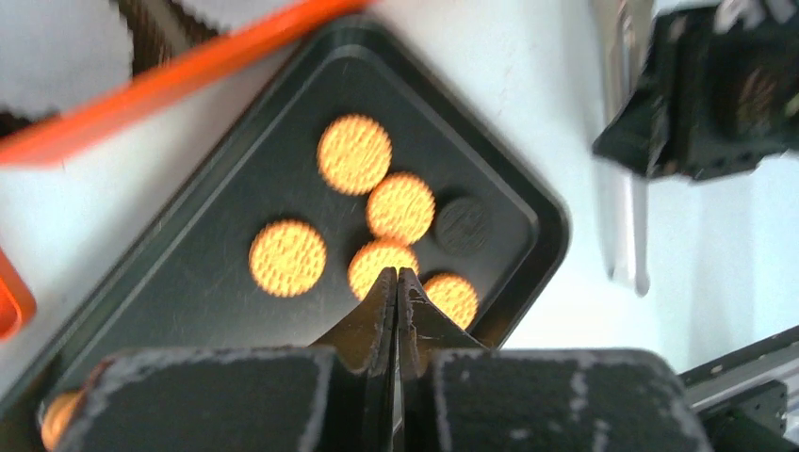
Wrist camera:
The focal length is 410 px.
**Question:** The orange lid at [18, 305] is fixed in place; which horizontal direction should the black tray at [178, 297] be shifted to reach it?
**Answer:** left

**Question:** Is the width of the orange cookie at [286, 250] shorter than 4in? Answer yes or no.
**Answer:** Yes.

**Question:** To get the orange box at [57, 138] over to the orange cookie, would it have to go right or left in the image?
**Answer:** right

